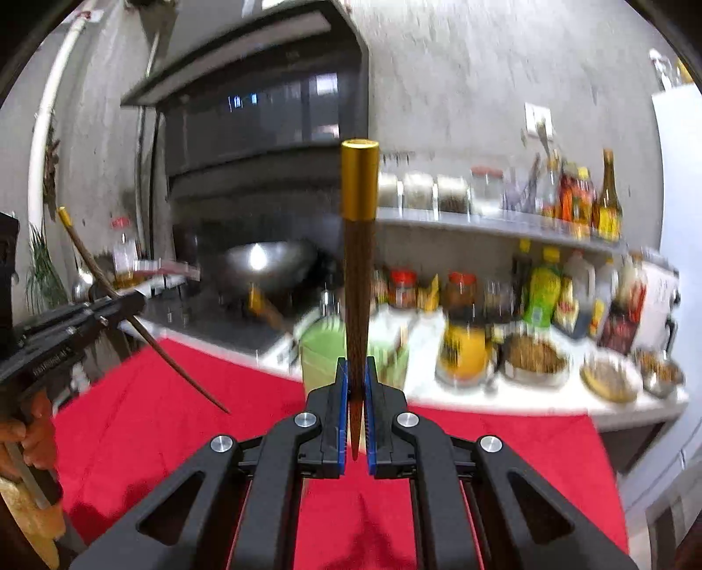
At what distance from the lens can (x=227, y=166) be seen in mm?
825

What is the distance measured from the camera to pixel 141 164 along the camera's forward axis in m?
0.953

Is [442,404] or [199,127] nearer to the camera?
[442,404]

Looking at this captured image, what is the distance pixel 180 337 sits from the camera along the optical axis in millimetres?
603

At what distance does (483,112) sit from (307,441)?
85.1 centimetres

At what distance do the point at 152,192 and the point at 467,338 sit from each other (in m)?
1.497

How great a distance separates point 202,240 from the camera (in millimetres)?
1009

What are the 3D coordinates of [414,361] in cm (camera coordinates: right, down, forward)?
(12.9, 13.2, 56.0)

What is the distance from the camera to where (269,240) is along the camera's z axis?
909 mm

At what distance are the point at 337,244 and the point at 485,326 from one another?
55.3 centimetres

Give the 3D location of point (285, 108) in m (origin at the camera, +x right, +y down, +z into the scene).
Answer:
(-0.214, -0.595, 0.666)

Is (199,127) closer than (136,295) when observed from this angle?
No

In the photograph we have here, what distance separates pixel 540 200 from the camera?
544 millimetres

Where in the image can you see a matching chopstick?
(359,263)

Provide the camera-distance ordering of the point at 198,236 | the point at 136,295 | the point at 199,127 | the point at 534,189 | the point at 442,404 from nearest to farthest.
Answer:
1. the point at 136,295
2. the point at 442,404
3. the point at 534,189
4. the point at 199,127
5. the point at 198,236

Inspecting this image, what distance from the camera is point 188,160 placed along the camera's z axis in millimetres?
833

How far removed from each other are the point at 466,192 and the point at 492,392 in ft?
1.540

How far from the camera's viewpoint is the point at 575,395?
0.394 metres
